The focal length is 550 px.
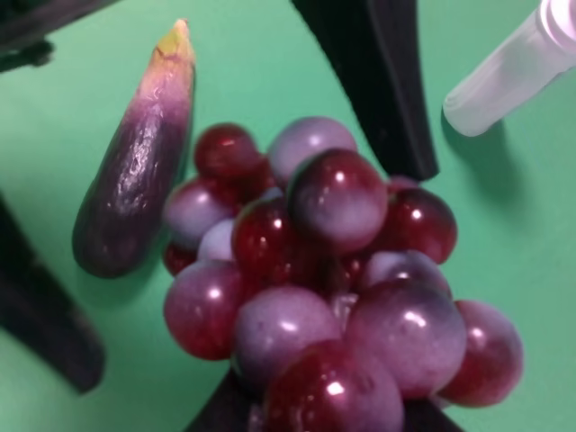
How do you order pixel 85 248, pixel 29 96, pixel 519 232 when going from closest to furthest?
pixel 85 248 → pixel 29 96 → pixel 519 232

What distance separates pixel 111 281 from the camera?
330 millimetres

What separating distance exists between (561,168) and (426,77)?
0.122m

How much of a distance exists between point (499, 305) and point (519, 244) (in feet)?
0.156

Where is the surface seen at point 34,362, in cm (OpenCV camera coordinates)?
(-14.3, 8.1, 31.1)

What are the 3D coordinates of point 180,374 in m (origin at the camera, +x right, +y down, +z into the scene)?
(-0.065, 0.093, 0.326)

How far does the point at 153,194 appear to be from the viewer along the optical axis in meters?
0.308

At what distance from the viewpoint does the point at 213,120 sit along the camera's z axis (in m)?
0.367

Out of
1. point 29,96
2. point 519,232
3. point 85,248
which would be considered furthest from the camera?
point 519,232

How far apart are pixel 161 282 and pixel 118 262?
39 mm

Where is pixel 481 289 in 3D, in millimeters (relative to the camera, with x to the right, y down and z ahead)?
(132, 49, 380)

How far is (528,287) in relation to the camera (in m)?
0.388

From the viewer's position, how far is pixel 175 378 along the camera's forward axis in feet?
1.066

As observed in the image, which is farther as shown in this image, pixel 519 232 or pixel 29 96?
pixel 519 232

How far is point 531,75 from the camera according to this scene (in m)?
0.310

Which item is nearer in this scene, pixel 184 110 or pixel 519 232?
pixel 184 110

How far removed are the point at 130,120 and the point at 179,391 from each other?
0.161m

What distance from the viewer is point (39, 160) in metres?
0.337

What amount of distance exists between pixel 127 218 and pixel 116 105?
9.4 centimetres

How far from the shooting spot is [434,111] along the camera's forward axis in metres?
0.401

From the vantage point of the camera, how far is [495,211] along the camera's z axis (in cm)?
39.4

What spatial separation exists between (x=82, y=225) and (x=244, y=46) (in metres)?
0.170

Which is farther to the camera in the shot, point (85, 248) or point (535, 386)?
point (535, 386)
